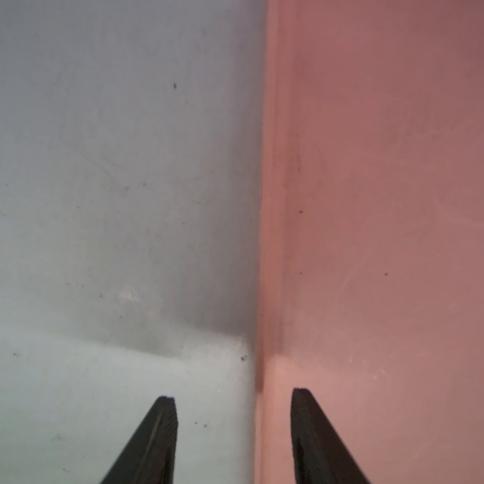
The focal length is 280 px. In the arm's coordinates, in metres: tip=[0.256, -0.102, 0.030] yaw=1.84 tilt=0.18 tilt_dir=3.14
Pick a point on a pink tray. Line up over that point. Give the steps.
Pink tray: pixel (431, 272)
Going straight down, the gripper lands at: (211, 365)
Offset right in the picture ≈ 0.080 m
Offset up in the picture ≈ 0.038 m
Picture right, in the arm's axes = (cos(yaw), sin(yaw)) = (cos(1.84), sin(1.84)) = (-0.266, 0.964)
Picture up, in the arm's axes = (-sin(yaw), cos(yaw)) = (-0.964, -0.266)
Move = offset right · picture right + offset up · picture up = 0.080 · (-0.266, 0.964) + 0.038 · (-0.964, -0.266) = (-0.058, 0.067) m
New position = tip + move = (0.256, -0.102) + (-0.058, 0.067) = (0.198, -0.035) m
Length of the move = √((-0.058)² + 0.067²) = 0.089 m
Lined up to begin with (within 0.02 m)? 0.089 ≥ 0.02, so no
